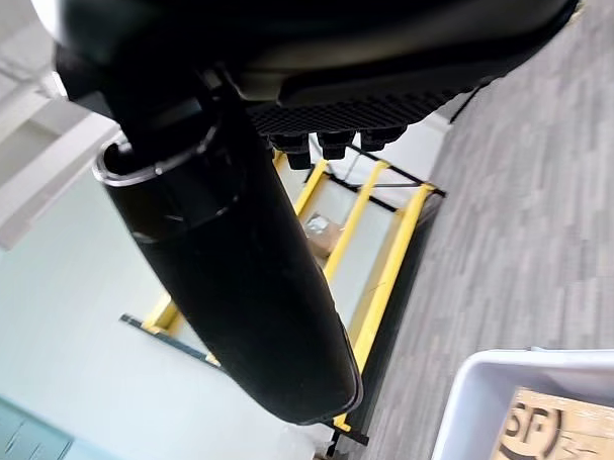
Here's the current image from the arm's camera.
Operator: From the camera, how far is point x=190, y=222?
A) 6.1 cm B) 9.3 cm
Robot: A)
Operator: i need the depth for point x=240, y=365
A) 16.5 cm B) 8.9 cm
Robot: B)
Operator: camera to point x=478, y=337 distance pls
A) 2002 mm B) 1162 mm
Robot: B)
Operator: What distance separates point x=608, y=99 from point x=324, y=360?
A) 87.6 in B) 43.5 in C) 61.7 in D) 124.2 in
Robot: C)
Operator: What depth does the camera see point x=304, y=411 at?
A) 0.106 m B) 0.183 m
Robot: A)
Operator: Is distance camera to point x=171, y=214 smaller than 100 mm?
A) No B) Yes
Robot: B)
